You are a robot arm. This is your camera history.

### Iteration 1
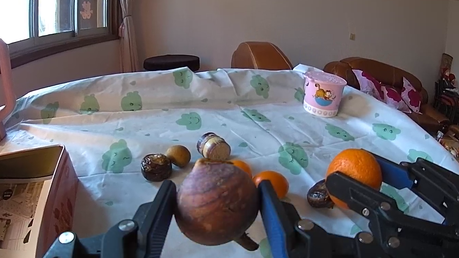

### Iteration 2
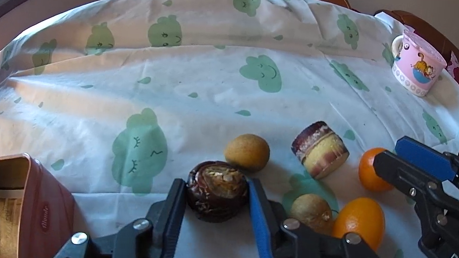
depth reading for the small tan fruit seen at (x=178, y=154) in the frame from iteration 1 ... 10 in.
